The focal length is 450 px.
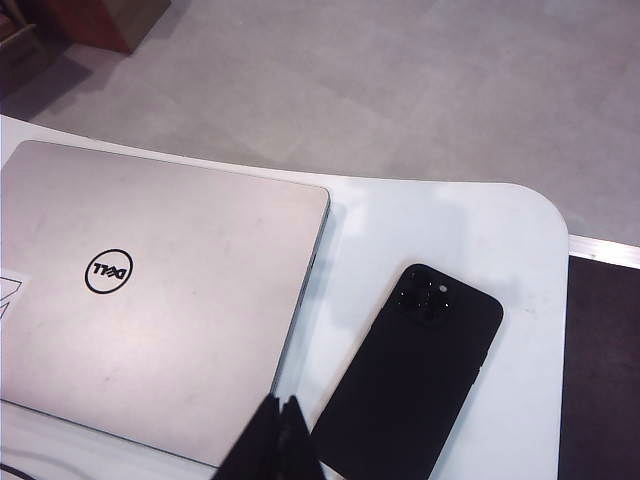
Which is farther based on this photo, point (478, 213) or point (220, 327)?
point (478, 213)

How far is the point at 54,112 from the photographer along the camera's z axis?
1507mm

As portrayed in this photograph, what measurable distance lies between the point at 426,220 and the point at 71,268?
30.3cm

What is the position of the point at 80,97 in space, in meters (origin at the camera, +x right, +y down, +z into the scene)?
(-0.819, -0.471, 1.526)

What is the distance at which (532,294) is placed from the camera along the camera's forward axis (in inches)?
13.86

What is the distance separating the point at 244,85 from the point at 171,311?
1248mm

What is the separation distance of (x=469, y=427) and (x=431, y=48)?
137.6 centimetres

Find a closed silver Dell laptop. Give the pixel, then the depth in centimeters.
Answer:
[151, 290], 36.7 centimeters

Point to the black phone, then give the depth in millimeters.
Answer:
[410,384], 322 millimeters

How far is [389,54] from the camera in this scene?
1.46m

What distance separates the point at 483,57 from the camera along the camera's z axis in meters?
1.41

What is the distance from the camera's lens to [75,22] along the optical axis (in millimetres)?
1550

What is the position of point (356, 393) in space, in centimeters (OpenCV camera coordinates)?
(2.2, 11.0, 32.4)

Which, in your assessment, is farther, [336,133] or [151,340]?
[336,133]

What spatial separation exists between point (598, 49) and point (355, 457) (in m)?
1.52

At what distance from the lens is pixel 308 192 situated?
394 mm

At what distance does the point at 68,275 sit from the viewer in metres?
0.38

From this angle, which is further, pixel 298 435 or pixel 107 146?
pixel 107 146

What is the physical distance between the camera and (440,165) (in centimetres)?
124.5
